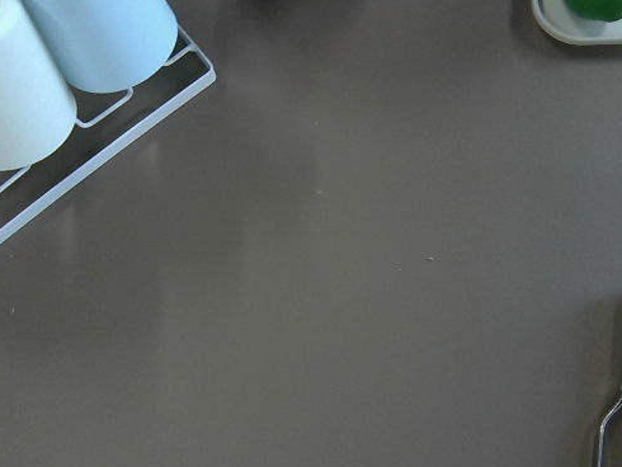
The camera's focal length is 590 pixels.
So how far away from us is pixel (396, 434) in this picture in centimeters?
37.5 cm
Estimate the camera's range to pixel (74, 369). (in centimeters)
39.0 cm
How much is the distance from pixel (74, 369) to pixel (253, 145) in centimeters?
19.6 cm
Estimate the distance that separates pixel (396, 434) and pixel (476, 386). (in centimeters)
6.1 cm
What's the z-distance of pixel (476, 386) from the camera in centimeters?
38.1 cm
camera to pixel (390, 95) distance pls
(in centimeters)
43.2 cm
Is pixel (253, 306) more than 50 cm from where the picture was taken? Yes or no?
no
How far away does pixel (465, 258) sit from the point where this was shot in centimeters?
40.2 cm
